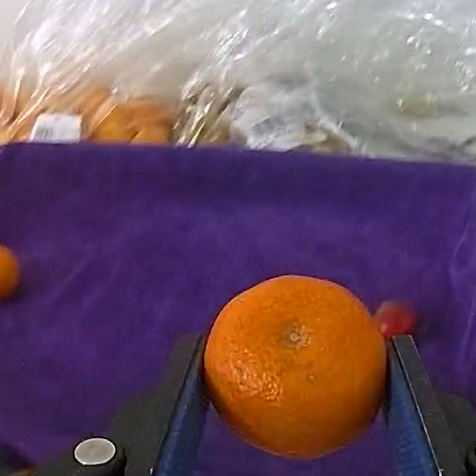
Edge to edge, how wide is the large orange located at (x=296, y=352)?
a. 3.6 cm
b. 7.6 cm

a.

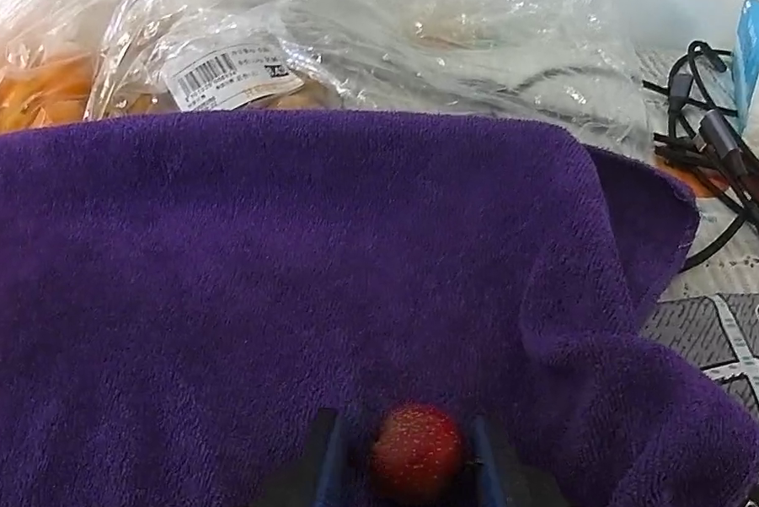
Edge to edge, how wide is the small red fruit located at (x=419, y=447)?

2.0 cm.

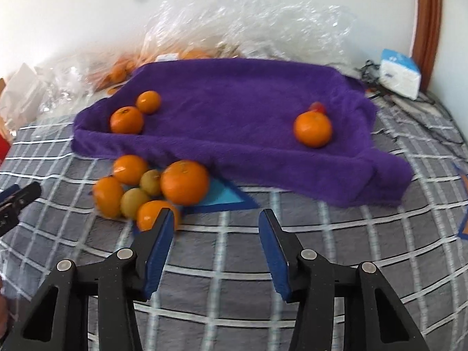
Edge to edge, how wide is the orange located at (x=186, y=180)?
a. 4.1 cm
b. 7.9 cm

a.

